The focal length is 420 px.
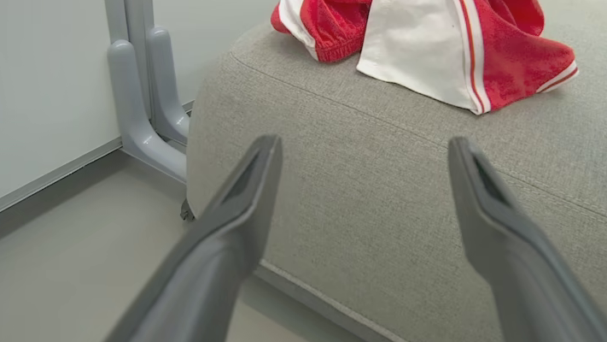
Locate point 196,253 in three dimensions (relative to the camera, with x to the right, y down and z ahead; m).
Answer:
(-0.018, 0.014, 0.075)

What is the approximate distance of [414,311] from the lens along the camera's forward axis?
15.70 inches

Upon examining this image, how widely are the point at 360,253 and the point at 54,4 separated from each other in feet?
1.547

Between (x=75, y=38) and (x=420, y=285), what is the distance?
0.524m

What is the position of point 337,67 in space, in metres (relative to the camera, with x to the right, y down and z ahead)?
(0.034, -0.100, 0.395)

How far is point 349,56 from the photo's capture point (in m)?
0.401

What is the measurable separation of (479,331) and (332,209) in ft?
0.551

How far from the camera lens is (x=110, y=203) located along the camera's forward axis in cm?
68.5

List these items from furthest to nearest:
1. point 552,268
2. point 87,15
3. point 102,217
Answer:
point 102,217
point 87,15
point 552,268

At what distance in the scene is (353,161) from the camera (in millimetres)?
368

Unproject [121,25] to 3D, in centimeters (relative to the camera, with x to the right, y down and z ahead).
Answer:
(-26.0, -21.0, 60.9)

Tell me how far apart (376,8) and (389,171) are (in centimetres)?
14.7

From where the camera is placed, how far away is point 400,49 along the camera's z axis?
0.362 metres

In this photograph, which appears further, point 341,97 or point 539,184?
point 341,97

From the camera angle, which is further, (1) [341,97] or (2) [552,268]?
(1) [341,97]

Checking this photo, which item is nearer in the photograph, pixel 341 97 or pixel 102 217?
pixel 341 97

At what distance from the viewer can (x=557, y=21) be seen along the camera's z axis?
1.778ft

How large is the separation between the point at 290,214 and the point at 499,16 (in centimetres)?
26.2

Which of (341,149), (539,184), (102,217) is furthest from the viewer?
(102,217)

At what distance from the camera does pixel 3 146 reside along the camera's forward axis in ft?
1.807

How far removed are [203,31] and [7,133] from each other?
345 millimetres

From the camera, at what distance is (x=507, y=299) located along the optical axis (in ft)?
0.244

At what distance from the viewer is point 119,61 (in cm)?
62.0
